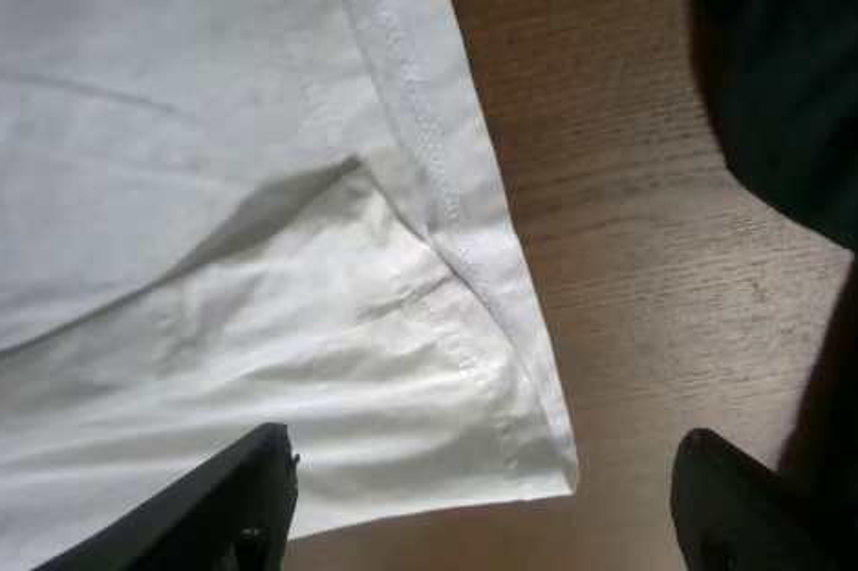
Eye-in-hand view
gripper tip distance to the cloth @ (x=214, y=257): 138 mm.
